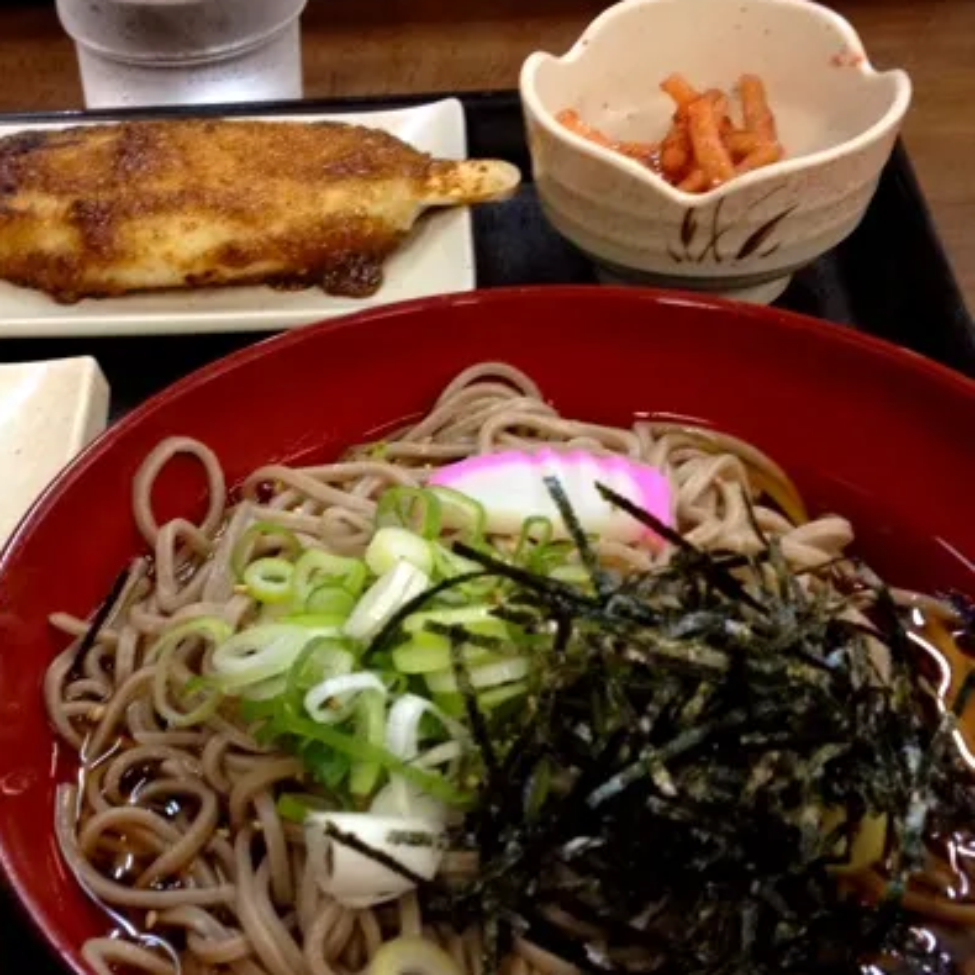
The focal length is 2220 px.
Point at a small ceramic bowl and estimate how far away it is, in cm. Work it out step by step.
Pixel: (749, 206)
Edges: (536, 156), (907, 112)
Size in the image = √((907 − 536)² + (156 − 112)²) = 374 px
True size ≈ 8.0 cm
Depth = focal length × true size / size in the image = 2220 × 8.0 / 374 = 47.5 cm
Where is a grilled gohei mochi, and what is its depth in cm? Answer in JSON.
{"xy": [193, 203], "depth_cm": 50.2}
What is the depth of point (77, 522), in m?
0.418
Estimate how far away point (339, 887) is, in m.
0.364
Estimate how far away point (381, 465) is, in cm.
43.7
